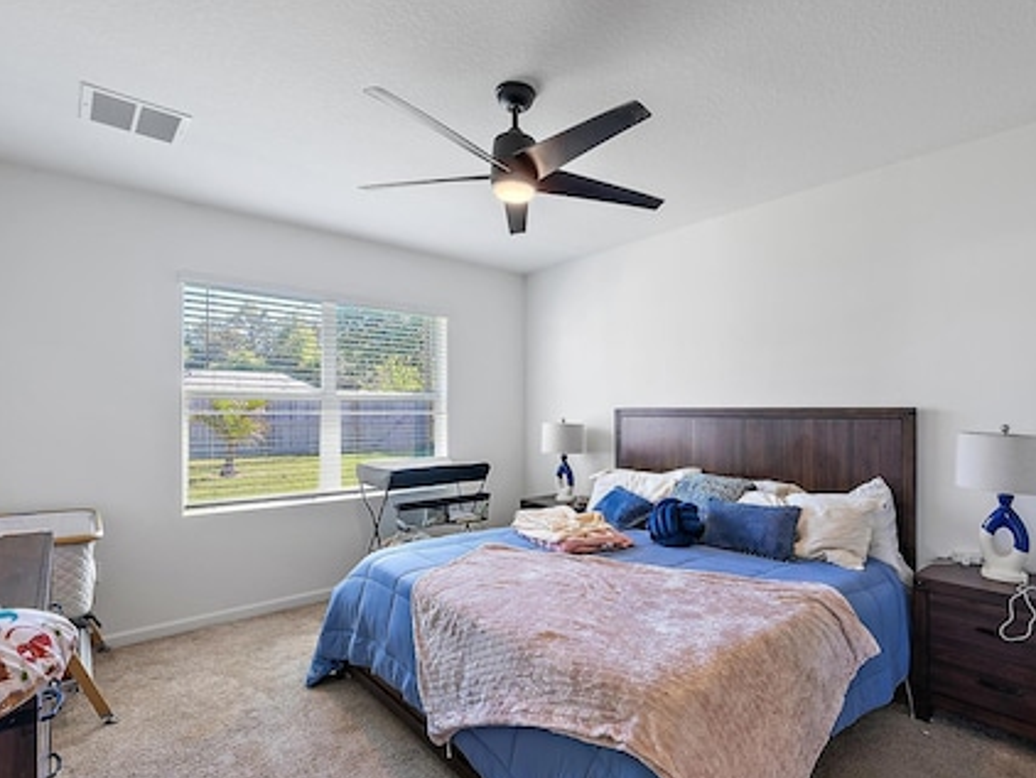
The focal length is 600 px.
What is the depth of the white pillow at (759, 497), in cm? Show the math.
Opposite edges: (740, 497), (785, 502)
Real size ≈ 24.4 cm
Apparent size = √((785 − 740)² + (502 − 497)²) = 45 px
Depth = focal length × real size ÷ apparent size = 600 × 24.4 ÷ 45 = 325.3 cm
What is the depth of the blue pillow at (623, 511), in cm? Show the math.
Opposite edges: (600, 499), (647, 521)
Real size ≈ 30.7 cm
Apparent size = √((647 − 600)² + (521 − 499)²) = 52 px
Depth = focal length × real size ÷ apparent size = 600 × 30.7 ÷ 52 = 354.2 cm
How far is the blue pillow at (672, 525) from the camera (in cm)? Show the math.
Opposite edges: (646, 523), (704, 523)
Real size ≈ 29.7 cm
Apparent size = 704 − 646 = 58 px
Depth = focal length × real size ÷ apparent size = 600 × 29.7 ÷ 58 = 307.2 cm
